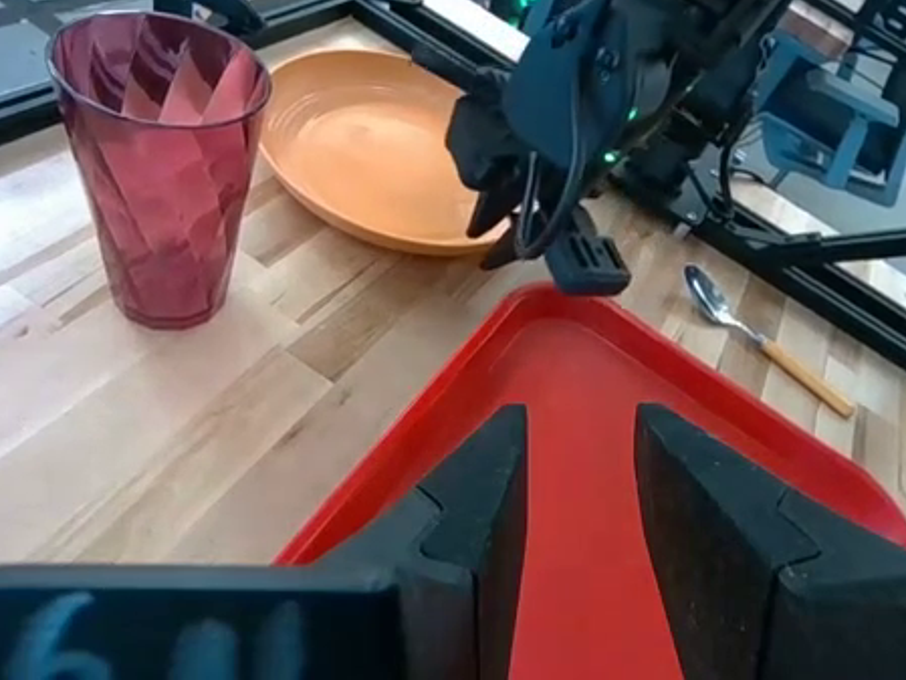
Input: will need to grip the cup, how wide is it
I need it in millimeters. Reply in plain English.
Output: It's about 85 millimetres across.
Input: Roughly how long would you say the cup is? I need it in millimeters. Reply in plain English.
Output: Around 162 millimetres long.
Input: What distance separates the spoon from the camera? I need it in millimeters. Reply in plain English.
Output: 599 millimetres.
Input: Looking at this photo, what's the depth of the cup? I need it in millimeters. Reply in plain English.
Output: Close to 335 millimetres.
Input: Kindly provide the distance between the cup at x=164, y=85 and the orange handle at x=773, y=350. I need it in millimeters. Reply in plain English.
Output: Around 506 millimetres.
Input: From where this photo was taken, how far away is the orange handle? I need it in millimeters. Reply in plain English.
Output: 591 millimetres.
